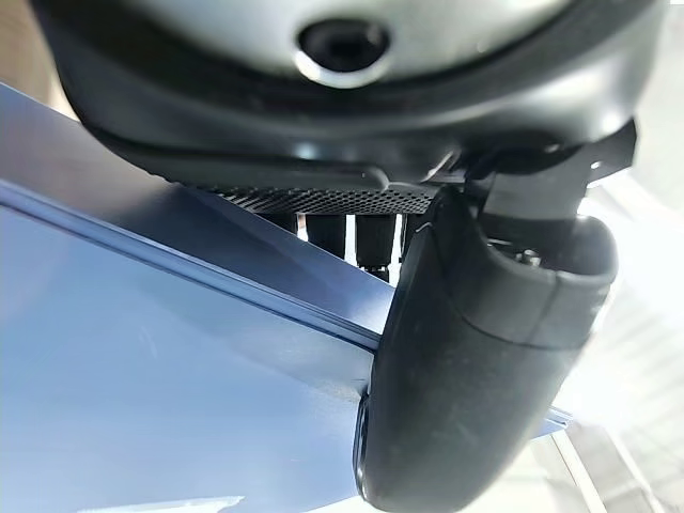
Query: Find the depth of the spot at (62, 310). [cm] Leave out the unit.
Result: 7.6
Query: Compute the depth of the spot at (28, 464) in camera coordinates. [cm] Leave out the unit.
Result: 11.4
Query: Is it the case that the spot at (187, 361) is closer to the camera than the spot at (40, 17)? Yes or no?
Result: no
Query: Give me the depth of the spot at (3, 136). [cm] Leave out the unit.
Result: 6.5
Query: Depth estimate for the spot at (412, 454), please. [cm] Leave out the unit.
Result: 7.9
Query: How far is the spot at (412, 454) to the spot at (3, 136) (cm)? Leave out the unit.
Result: 11.3
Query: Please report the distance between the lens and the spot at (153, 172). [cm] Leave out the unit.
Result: 6.2
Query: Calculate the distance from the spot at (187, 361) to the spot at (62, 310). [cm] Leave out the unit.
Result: 3.2
